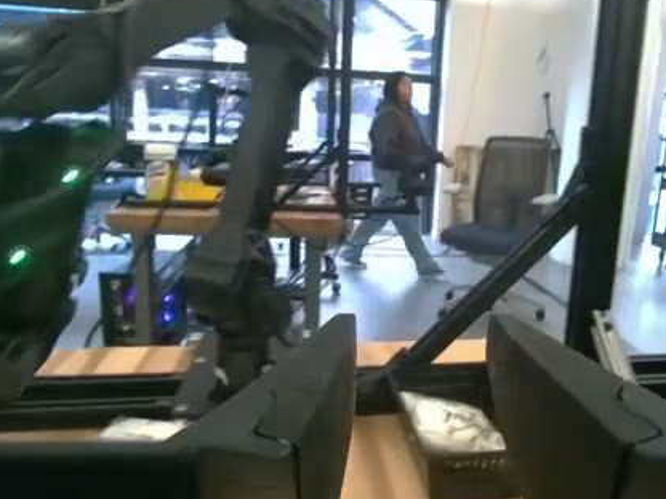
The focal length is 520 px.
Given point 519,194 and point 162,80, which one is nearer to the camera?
point 519,194

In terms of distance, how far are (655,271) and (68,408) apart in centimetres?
478.9

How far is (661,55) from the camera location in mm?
4194

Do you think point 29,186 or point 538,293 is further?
point 538,293

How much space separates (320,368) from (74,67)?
0.33 m

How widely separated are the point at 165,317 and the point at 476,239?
185.7 centimetres

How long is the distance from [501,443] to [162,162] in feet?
5.53

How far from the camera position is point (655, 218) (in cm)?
432.0

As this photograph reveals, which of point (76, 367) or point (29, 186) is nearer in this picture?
point (29, 186)

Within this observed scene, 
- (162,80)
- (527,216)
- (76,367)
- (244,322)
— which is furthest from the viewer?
(162,80)

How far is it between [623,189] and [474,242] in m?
2.63

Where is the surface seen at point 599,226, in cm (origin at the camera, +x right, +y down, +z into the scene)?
(27.2, -2.4, 50.2)

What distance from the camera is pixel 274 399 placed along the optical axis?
0.07 meters

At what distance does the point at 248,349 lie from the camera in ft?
1.69

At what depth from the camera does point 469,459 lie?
387mm

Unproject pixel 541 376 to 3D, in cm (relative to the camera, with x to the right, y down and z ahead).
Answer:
(3.2, 1.9, 7.6)

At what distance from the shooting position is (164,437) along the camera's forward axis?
1.447ft

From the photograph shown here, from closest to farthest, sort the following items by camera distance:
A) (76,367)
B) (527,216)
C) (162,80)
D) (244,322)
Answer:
(244,322) < (76,367) < (527,216) < (162,80)

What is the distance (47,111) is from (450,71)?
4.29 metres

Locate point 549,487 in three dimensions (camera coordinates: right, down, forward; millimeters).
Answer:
(32, 35, 74)

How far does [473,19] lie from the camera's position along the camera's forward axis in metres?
4.13

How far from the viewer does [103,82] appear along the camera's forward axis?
34.7 cm

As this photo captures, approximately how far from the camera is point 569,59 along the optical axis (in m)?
4.10
